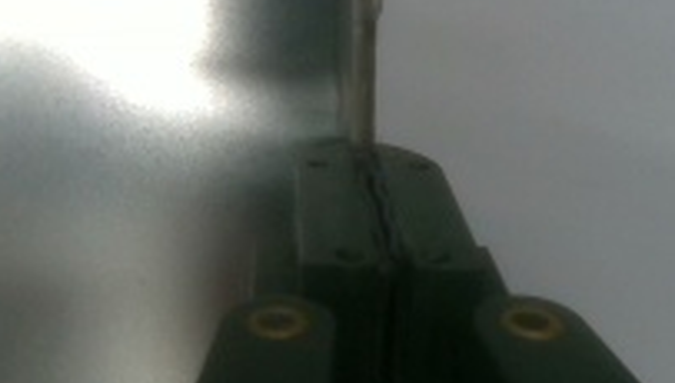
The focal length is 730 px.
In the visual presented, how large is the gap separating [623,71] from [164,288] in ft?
0.509

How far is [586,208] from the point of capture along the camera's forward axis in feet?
0.663

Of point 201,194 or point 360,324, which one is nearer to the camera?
point 360,324

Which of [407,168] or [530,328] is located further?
[407,168]

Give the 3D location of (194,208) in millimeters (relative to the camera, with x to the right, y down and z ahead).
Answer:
(-23, 3, 117)

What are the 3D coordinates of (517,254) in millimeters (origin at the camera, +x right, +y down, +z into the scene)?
(48, 17, 199)

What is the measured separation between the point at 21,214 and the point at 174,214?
0.025 metres

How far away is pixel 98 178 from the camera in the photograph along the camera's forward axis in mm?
114

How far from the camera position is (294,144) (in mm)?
117

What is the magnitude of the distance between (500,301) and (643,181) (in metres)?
0.146

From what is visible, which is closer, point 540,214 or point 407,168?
point 407,168

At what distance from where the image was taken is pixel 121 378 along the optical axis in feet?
0.406

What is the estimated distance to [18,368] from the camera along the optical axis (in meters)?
0.123

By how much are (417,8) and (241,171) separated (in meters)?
0.128

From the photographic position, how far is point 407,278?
0.078 meters

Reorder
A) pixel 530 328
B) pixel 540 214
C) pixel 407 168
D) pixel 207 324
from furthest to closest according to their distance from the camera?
pixel 540 214 → pixel 207 324 → pixel 407 168 → pixel 530 328

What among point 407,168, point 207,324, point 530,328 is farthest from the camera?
point 207,324

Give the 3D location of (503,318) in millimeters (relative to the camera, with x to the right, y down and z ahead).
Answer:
(16, 12, 73)

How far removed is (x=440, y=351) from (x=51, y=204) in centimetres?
6.9

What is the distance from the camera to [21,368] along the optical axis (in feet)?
0.402

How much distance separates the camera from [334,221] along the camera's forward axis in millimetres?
88

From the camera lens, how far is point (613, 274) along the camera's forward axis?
196 millimetres

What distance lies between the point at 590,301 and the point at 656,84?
0.221 feet
